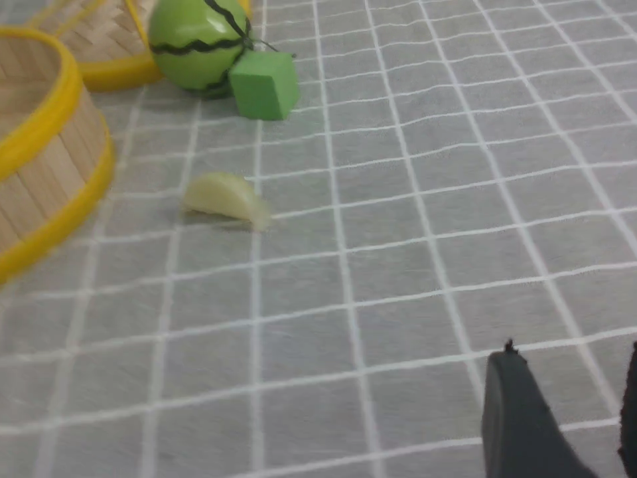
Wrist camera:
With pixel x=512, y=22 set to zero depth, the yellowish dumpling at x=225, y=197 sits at -6.0 in.
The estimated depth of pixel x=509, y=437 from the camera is 3.3 in.
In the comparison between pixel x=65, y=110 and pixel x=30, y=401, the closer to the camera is pixel x=30, y=401.
